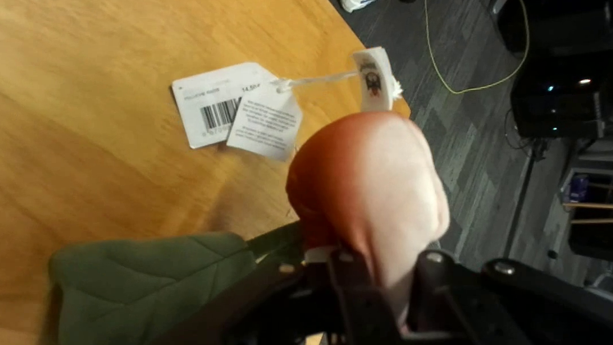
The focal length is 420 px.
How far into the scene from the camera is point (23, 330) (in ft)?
0.51

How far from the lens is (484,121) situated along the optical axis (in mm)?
2113

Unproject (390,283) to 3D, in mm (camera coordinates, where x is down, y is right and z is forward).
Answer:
(34, 26, 131)

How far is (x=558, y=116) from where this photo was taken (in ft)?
7.44

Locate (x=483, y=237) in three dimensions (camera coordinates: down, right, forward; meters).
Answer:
(0.348, 0.946, 2.273)

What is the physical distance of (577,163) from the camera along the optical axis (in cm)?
308.8

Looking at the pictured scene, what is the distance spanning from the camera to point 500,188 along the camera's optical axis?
234.6 cm

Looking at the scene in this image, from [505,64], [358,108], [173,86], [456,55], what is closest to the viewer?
[173,86]

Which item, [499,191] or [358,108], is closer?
[358,108]

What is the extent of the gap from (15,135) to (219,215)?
9.4 cm

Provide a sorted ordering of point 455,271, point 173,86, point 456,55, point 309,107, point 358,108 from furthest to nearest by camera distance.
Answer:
point 456,55 > point 358,108 > point 309,107 > point 173,86 > point 455,271

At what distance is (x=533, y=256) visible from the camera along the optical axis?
9.296 ft

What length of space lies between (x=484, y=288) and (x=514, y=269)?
18 millimetres

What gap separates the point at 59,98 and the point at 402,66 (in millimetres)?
1546

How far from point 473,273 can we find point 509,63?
2.40m

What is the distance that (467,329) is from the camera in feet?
0.30

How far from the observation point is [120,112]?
0.17 meters

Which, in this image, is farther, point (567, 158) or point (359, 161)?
point (567, 158)

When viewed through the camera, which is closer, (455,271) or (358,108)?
(455,271)

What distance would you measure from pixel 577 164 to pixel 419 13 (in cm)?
217.6

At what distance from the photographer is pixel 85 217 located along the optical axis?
0.17 meters

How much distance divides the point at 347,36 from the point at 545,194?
3.02 metres

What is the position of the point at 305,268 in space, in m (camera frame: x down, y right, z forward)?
(0.029, -0.001, 0.127)
